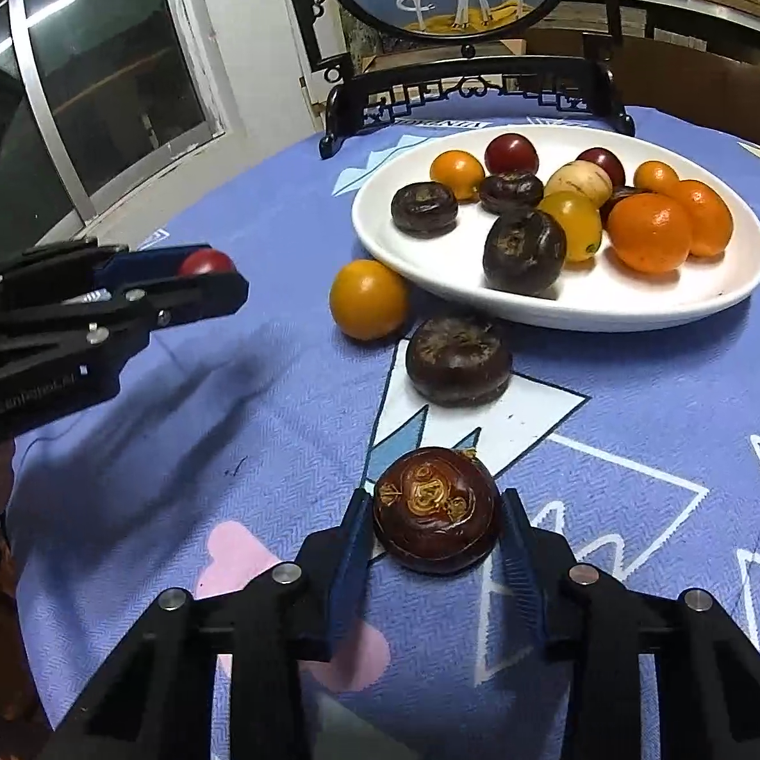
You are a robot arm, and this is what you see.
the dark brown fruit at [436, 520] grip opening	0.04 m.
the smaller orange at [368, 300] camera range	0.16 m.
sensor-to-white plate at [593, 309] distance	0.13 m.
